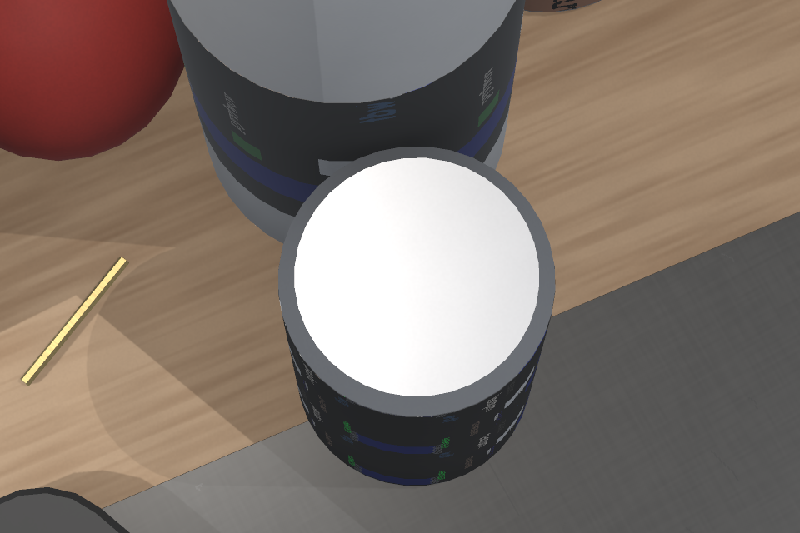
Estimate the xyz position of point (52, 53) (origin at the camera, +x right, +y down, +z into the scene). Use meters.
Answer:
(-0.092, -0.056, 0.667)

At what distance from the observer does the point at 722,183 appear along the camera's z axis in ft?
2.38

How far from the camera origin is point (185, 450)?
27.89 inches

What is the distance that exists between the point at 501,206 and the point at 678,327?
0.14 meters

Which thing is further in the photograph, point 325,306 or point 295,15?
point 325,306

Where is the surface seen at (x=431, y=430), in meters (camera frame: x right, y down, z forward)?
(0.008, 0.040, 0.611)

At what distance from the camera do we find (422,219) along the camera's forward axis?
0.60 meters

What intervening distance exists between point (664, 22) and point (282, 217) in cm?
13.3

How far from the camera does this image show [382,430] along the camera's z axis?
0.62 m

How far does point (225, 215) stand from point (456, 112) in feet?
0.44

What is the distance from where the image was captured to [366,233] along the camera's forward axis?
0.60m

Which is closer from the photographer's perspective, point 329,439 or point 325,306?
point 325,306

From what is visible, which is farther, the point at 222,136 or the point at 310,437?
the point at 310,437

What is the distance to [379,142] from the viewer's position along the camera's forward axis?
1.982ft

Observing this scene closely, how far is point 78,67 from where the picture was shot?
2.195ft

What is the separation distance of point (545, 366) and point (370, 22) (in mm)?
218

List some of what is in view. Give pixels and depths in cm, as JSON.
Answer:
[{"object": "can", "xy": [416, 311], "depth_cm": 59.3}]

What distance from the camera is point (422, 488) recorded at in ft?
2.32
